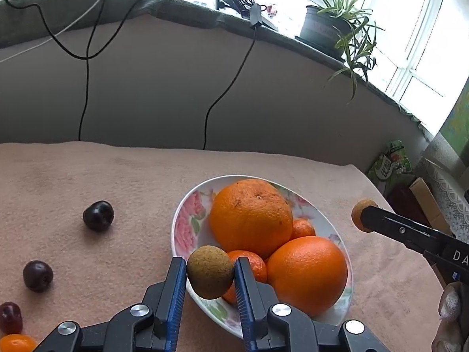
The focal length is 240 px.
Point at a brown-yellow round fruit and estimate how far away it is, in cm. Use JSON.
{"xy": [209, 266], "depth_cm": 11.6}
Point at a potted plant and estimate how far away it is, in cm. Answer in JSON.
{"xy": [349, 34], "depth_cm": 34.6}
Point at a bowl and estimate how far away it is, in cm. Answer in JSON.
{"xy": [190, 225], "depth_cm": 20.4}
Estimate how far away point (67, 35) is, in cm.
26.2
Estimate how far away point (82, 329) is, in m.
0.071
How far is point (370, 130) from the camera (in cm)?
62.0
